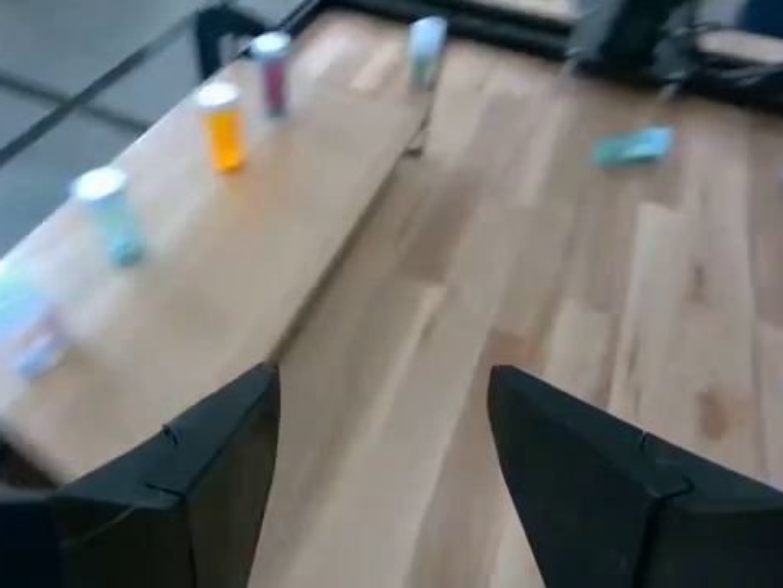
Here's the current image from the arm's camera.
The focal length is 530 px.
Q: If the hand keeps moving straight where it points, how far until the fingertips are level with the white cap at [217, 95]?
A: 0.30 metres
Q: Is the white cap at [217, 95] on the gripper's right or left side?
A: left
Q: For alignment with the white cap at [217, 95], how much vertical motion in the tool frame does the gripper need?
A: 0.06 metres up
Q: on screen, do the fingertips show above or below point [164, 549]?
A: above
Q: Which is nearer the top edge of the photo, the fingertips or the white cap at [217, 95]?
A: the white cap at [217, 95]
